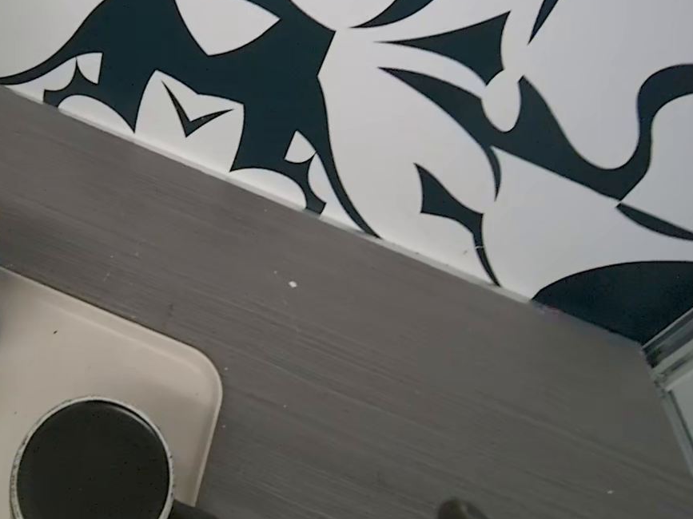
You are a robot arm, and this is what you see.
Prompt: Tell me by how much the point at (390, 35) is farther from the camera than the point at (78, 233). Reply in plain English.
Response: 84 mm behind.

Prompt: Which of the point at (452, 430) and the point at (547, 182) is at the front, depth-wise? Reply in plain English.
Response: Should be the point at (452, 430).

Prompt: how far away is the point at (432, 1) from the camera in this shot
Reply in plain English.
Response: Depth: 517 mm.

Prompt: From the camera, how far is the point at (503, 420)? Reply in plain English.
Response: The camera is 539 mm from the point at (503, 420).

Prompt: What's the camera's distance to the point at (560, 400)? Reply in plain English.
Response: 592 mm.

